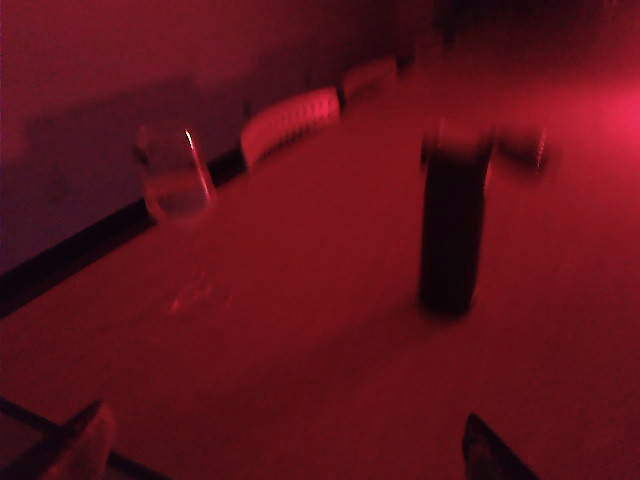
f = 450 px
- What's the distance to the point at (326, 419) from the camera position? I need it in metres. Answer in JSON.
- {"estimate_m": 0.411}
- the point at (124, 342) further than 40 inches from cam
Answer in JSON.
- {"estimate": false}
